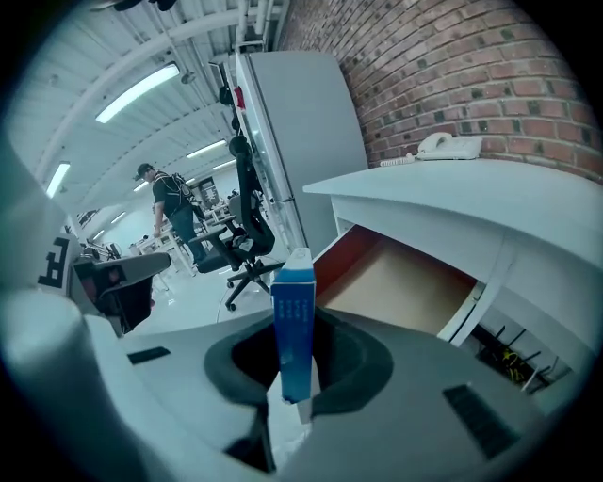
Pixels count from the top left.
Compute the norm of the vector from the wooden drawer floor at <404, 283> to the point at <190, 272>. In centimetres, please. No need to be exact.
approx. 250 cm
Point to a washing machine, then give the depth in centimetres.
no washing machine in view
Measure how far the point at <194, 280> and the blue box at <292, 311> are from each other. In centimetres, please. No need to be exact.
approx. 225 cm
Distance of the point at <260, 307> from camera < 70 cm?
no
